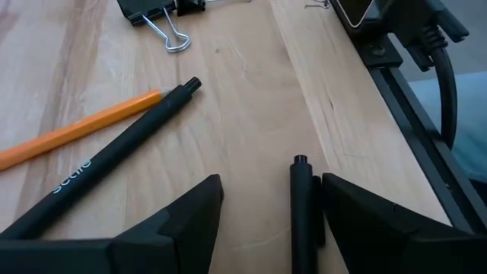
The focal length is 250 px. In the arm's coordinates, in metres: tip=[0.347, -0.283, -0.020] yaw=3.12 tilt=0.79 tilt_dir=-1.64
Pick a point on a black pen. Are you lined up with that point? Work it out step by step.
Black pen: pixel (303, 221)
Going straight down, the gripper lands at: (268, 182)
Gap right in the image ≈ 0.009 m
Gap up in the image ≈ -0.019 m
Image right, in the arm's axes = (cos(yaw), sin(yaw)) = (cos(3.12), sin(3.12)) = (-1.000, 0.022)
Image up, in the arm's axes = (-sin(yaw), cos(yaw)) = (-0.022, -1.000)
Move = gap right × image right + gap up × image up = 0.009 × (-1.000, 0.022) + (-0.019) × (-0.022, -1.000) = (-0.009, 0.019) m
New position = tip + move = (0.347, -0.283) + (-0.009, 0.019) = (0.338, -0.264) m
Distance to move = √((-0.009)² + 0.019²) = 0.021 m
Lined up (within 0.02 m)? 0.021 ≥ 0.02, so no
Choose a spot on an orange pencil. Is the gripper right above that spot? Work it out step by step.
Orange pencil: pixel (77, 135)
Going straight down, the gripper lands at: (268, 182)
Gap right in the image ≈ -0.081 m
Gap up in the image ≈ 0.016 m
Image right, in the arm's axes = (cos(yaw), sin(yaw)) = (cos(3.12), sin(3.12)) = (-1.000, 0.022)
Image up, in the arm's axes = (-sin(yaw), cos(yaw)) = (-0.022, -1.000)
Move = gap right × image right + gap up × image up = -0.081 × (-1.000, 0.022) + 0.016 × (-0.022, -1.000) = (0.081, -0.018) m
New position = tip + move = (0.347, -0.283) + (0.081, -0.018) = (0.428, -0.301) m
Distance to move = √(0.081² + (-0.018)²) = 0.083 m
Lined up (within 0.02 m)? 0.083 ≥ 0.02, so no
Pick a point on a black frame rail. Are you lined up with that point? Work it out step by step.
Black frame rail: pixel (411, 100)
Going straight down, the gripper lands at: (268, 182)
Gap right in the image ≈ 0.064 m
Gap up in the image ≈ 0.032 m
Image right, in the arm's axes = (cos(yaw), sin(yaw)) = (cos(3.12), sin(3.12)) = (-1.000, 0.022)
Image up, in the arm's axes = (-sin(yaw), cos(yaw)) = (-0.022, -1.000)
Move = gap right × image right + gap up × image up = 0.064 × (-1.000, 0.022) + 0.032 × (-0.022, -1.000) = (-0.065, -0.031) m
New position = tip + move = (0.347, -0.283) + (-0.065, -0.031) = (0.282, -0.314) m
Distance to move = √((-0.065)² + (-0.031)²) = 0.072 m
Lined up (within 0.02 m)? 0.072 ≥ 0.02, so no
